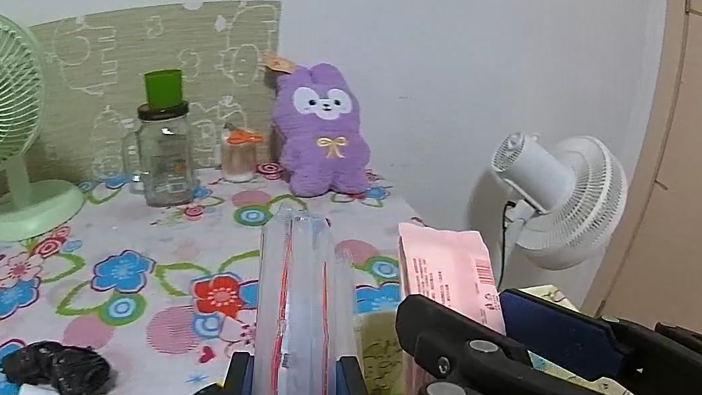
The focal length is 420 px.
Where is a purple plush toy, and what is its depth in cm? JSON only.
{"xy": [323, 132], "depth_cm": 57.4}
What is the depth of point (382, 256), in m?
0.47
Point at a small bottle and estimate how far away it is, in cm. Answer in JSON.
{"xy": [239, 155], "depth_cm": 61.1}
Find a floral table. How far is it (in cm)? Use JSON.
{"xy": [125, 273], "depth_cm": 43.1}
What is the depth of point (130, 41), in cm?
54.7
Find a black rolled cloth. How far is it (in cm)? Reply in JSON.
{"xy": [61, 371], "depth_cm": 26.9}
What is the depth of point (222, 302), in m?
0.40
